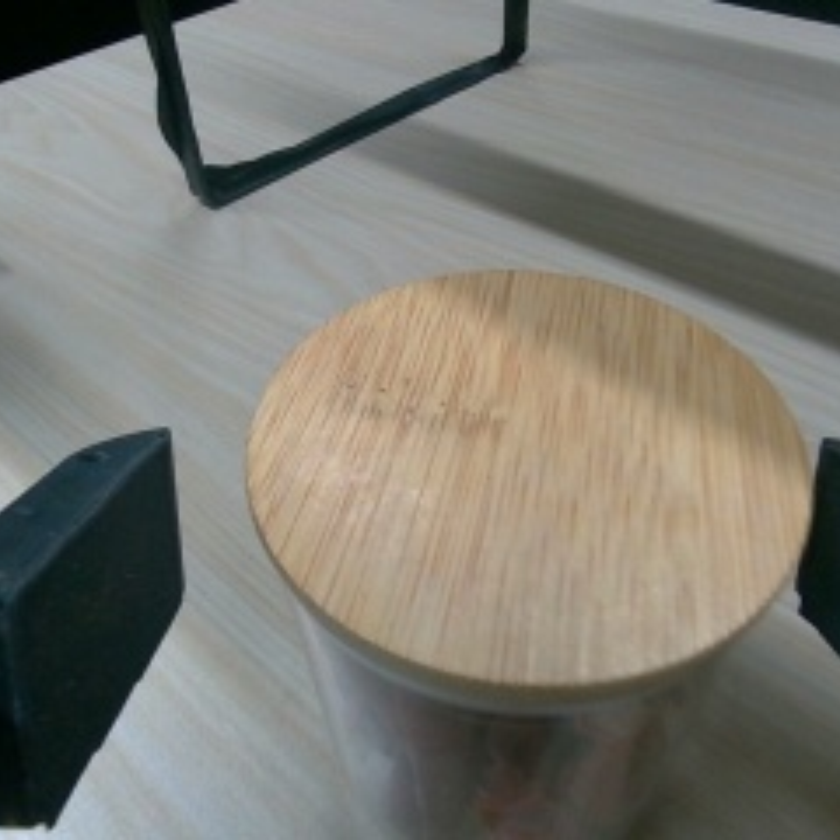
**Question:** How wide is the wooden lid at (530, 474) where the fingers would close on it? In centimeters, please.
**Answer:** Approx. 6.3 cm

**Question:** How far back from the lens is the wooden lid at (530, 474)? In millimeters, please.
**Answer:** Approx. 87 mm

